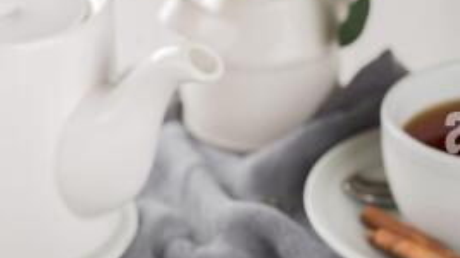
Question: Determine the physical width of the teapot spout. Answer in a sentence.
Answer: Measured across, the teapot spout comes to 4.0 centimeters.

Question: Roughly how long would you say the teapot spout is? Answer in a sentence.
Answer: In real life, the teapot spout is about 9.3 centimeters long.

